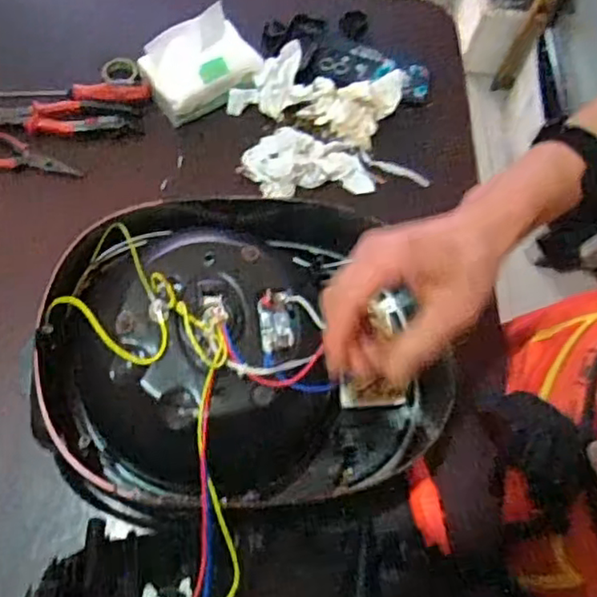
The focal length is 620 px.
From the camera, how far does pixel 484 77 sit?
1.782 metres

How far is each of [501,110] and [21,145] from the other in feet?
4.681

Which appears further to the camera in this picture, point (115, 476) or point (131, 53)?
point (131, 53)

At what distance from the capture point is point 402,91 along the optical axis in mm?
833

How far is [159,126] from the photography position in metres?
0.773

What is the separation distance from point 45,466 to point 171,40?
0.506 meters

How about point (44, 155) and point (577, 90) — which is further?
point (577, 90)

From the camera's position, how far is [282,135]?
2.575 ft

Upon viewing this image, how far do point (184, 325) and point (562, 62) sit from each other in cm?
159.5

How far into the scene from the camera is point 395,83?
0.829 m

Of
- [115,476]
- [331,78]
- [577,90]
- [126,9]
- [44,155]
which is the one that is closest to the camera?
[115,476]

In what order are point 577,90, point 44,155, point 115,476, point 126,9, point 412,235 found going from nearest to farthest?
point 412,235 < point 115,476 < point 44,155 < point 126,9 < point 577,90

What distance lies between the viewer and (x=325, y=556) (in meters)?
0.538

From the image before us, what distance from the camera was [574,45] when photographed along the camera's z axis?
1.643m

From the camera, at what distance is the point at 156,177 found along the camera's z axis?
0.751 meters

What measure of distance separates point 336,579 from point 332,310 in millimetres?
241

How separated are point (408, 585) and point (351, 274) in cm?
26.7

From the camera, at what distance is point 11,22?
2.931 ft

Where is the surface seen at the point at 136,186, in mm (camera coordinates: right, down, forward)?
(-202, -141, 747)

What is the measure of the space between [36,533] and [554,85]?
166.7 centimetres

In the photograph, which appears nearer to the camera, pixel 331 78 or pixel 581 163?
pixel 581 163

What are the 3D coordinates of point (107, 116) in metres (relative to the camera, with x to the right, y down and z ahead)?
(-0.248, -0.237, 0.767)

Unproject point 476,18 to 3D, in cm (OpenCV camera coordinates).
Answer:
(51.5, -81.2, 173.4)
